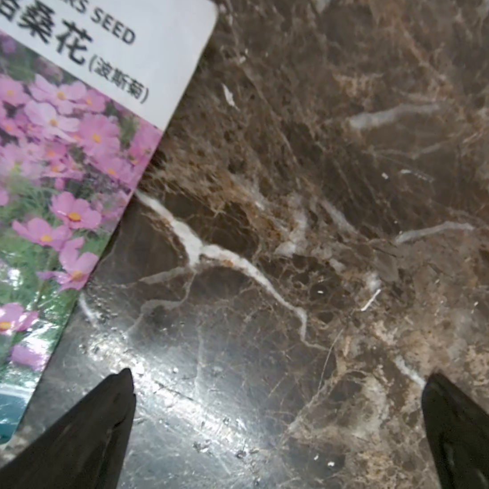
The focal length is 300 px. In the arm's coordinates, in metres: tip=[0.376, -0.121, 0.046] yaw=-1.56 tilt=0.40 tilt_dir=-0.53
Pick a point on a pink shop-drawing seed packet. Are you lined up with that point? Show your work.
Pink shop-drawing seed packet: pixel (24, 63)
Going straight down, the gripper lands at: (256, 336)
Gap right in the image: about -0.075 m
Gap up in the image: about 0.098 m
Image right, in the arm's axes = (cos(yaw), sin(yaw)) = (cos(-1.56), sin(-1.56)) = (0.011, -1.000)
Image up, in the arm's axes = (-sin(yaw), cos(yaw)) = (1.000, 0.011)
Move = gap right * image right + gap up * image up = -0.075 * (0.011, -1.000) + 0.098 * (1.000, 0.011) = (0.097, 0.076) m
New position = tip + move = (0.376, -0.121) + (0.097, 0.076) = (0.473, -0.045) m
Distance to move = sqrt(0.097^2 + 0.076^2) = 0.123 m
Lined up (within 0.02 m)? 0.123 >= 0.02, so no
